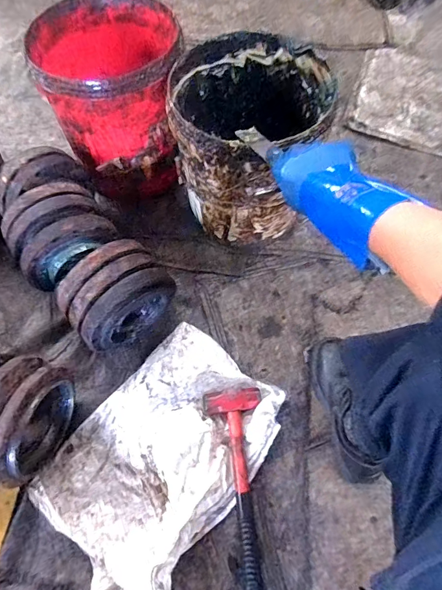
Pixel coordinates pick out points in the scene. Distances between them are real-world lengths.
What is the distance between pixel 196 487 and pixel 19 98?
1.12 m

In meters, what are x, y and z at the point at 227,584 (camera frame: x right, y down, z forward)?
(0.011, 0.481, 0.677)

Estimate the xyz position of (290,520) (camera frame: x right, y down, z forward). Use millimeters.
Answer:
(121, 395, 714)

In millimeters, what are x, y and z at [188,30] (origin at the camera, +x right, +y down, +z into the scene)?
(-104, -852, 1279)

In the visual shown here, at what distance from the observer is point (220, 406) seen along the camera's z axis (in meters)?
0.76

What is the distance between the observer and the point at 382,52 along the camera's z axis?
4.078 ft

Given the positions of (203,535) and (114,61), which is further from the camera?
(114,61)

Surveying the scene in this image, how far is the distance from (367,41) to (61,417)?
1.37 meters

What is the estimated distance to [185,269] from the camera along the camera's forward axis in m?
0.91

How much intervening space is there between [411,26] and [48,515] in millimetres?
1718

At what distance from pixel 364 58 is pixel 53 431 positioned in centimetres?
130.3

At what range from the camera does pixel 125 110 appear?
0.74m

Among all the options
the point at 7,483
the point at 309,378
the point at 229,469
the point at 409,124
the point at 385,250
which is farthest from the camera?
the point at 409,124

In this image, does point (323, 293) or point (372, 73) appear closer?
point (323, 293)

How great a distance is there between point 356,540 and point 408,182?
2.754 feet

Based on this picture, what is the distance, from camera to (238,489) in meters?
0.71

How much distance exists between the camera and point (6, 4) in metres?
1.29

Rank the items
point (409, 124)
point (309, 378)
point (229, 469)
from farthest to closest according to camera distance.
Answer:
point (409, 124)
point (309, 378)
point (229, 469)

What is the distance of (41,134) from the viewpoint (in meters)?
1.07

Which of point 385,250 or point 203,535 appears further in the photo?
point 203,535

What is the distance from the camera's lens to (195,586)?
2.219ft

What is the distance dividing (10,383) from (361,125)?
3.434 feet

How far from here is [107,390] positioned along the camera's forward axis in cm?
81.2
